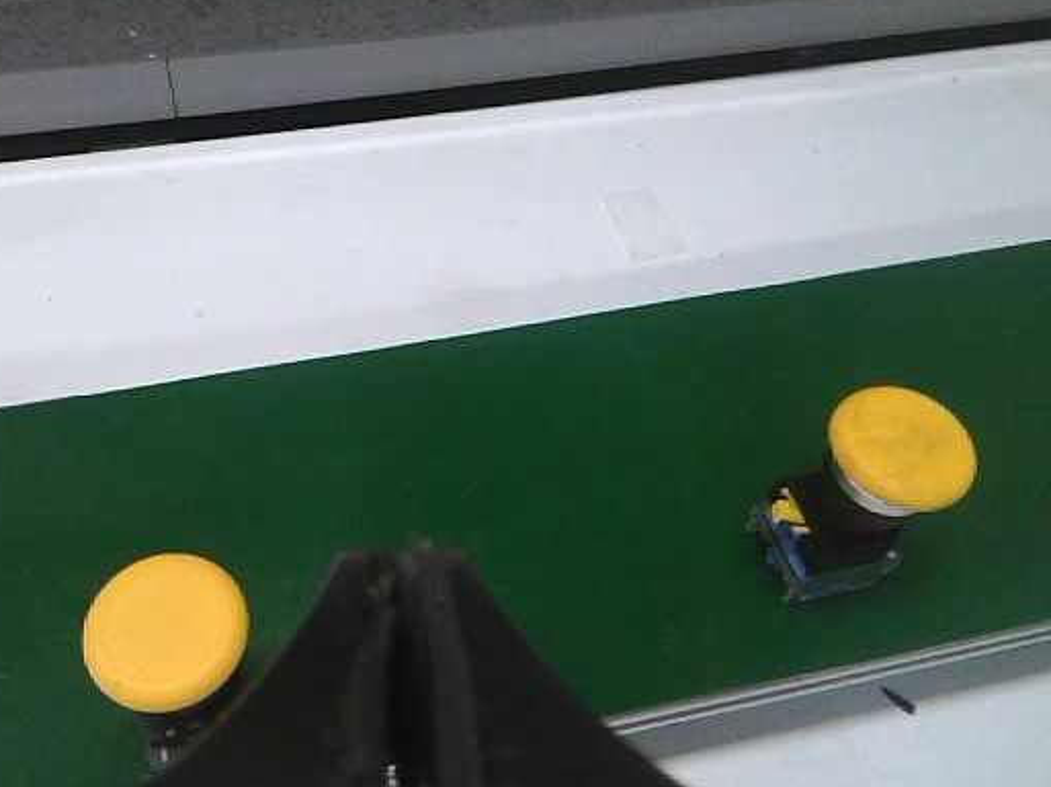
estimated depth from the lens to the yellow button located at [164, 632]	24.5cm
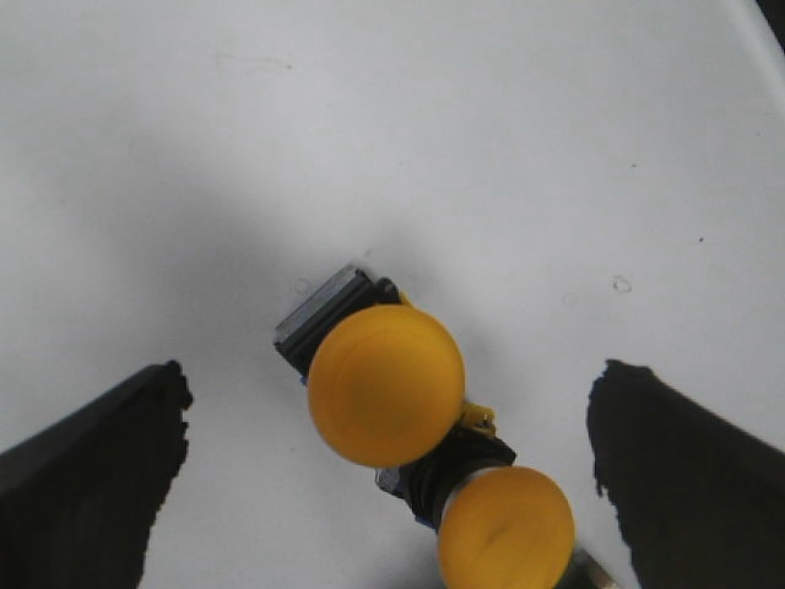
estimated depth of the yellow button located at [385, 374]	14.3cm
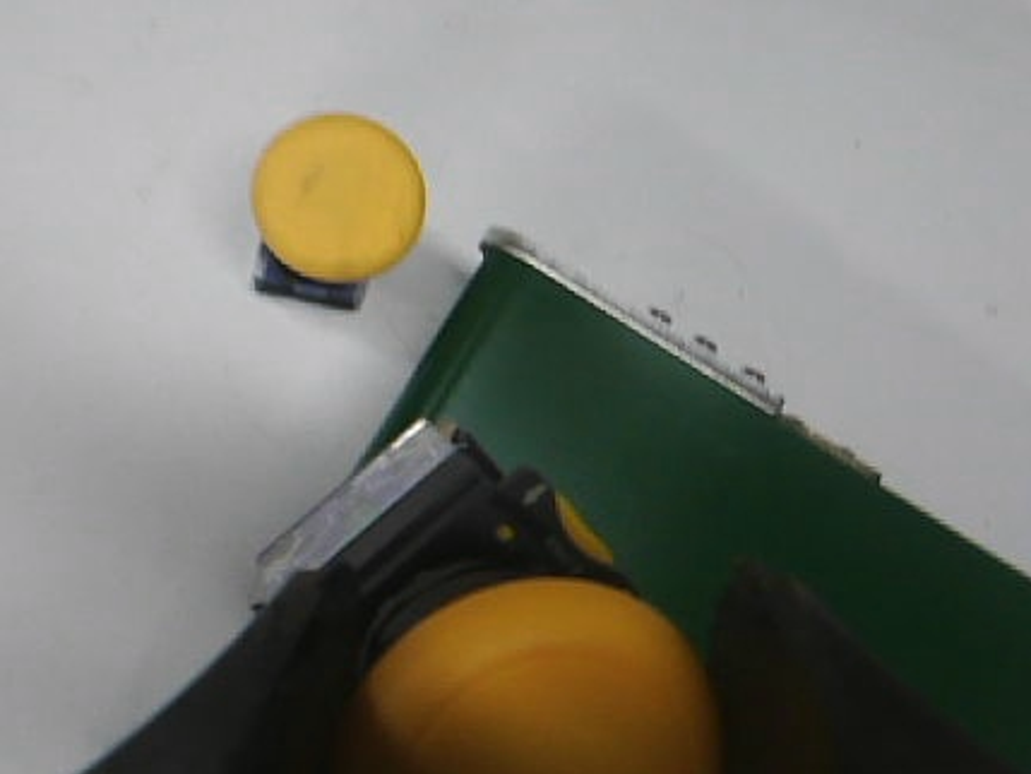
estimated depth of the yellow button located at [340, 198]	26.0cm
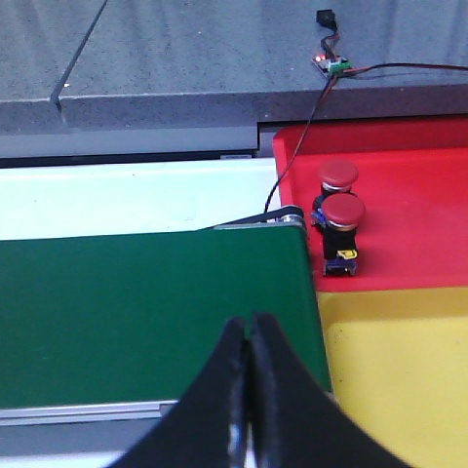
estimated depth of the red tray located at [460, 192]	54.1cm
